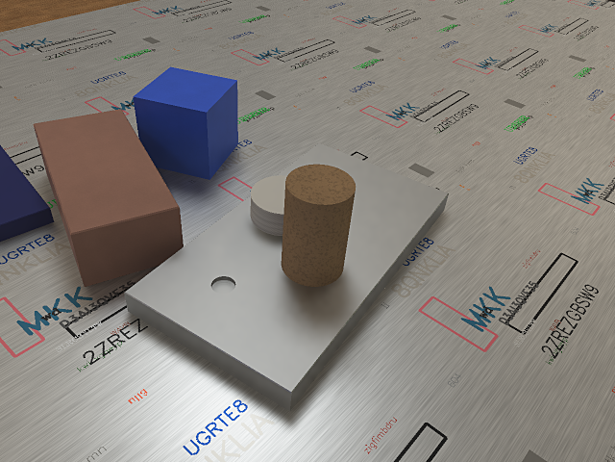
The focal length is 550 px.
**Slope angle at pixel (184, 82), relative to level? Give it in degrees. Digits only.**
0

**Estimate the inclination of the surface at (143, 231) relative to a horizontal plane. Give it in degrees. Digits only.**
90

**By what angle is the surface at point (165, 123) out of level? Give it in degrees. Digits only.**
90

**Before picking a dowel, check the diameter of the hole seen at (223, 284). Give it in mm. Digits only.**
14

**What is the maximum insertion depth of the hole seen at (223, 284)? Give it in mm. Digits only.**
3

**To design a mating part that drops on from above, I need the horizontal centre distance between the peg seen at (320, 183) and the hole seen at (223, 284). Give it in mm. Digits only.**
57

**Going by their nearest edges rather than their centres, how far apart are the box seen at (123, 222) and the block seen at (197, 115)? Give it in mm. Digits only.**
7

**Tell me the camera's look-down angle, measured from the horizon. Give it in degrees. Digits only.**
40

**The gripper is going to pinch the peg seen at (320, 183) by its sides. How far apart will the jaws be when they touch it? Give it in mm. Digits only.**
39

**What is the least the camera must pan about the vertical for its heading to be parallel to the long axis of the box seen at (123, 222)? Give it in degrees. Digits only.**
32

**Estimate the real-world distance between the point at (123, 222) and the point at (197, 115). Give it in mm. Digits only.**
115

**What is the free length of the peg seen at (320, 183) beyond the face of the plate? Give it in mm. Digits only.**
62

